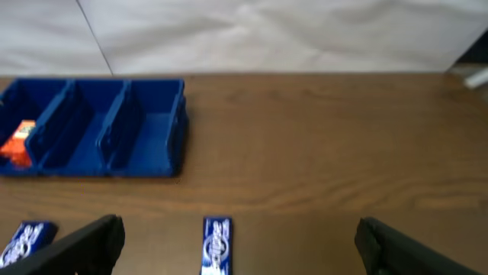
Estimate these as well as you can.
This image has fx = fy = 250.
- how do i move the hand so it points straight at the dark blue mint box near (217, 224), left/right and up/down
- 0.036 meters to the left / 0.179 meters down
- How far is it, along the gripper's heading, from the fingertips to the dark blue mint box near (217, 224)?
- 0.161 meters
